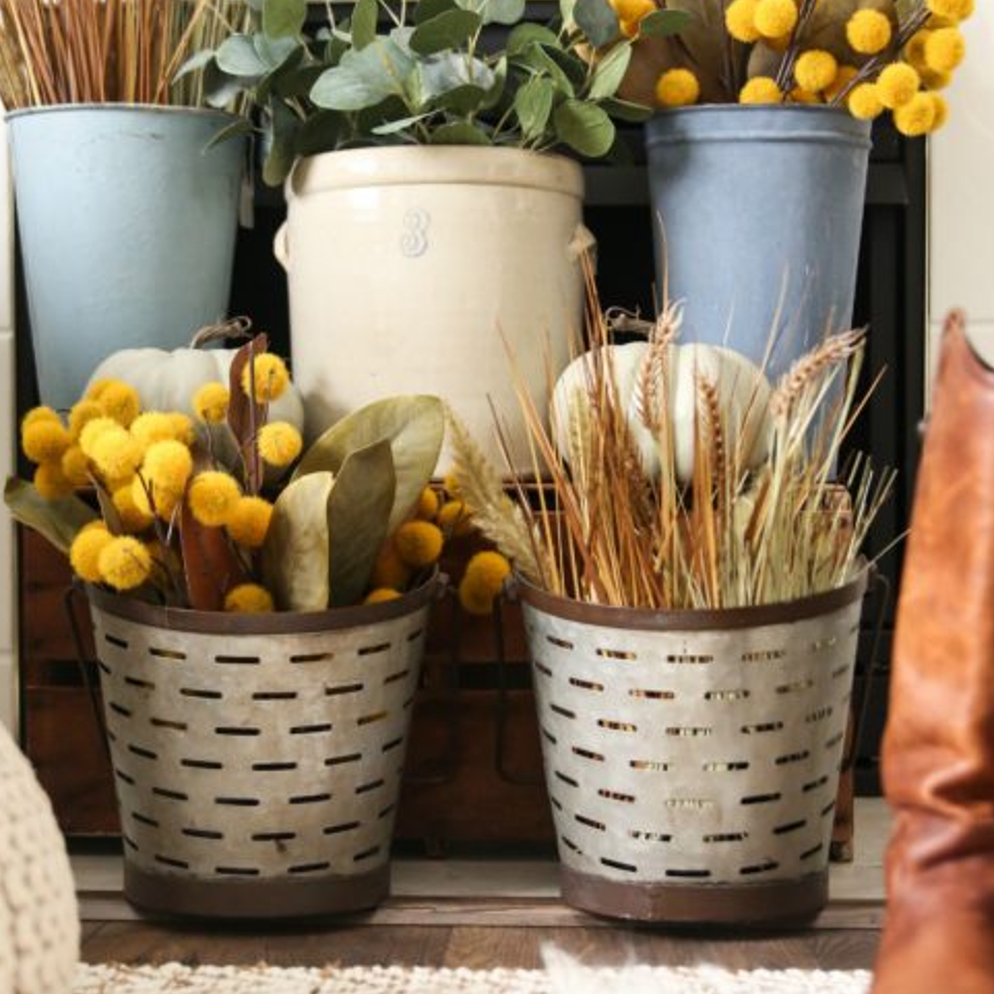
<question>is the galvanized olive bucket located at 693,751 thinner than 0.1m across</question>
<answer>no</answer>
<question>From where this photo was taken, how far away is the galvanized olive bucket located at 693,751? No need to be exact. Reply in plain English.</question>
<answer>It's roughly 2.0m from the lens.</answer>
<question>Quick check: width of the light blue metal bucket located at 120,230? No need to be exact. Reply in plain English.</question>
<answer>0.2m, roughly.</answer>
<question>Compute the real length of the light blue metal bucket located at 120,230. No need to be exact. Reply in plain English.</question>
<answer>0.3m.</answer>
<question>So how far away from us is the white pumpkin located at 682,389 in this picture? No need to be exact. Reply in plain English.</question>
<answer>Looks like 2.2m.</answer>
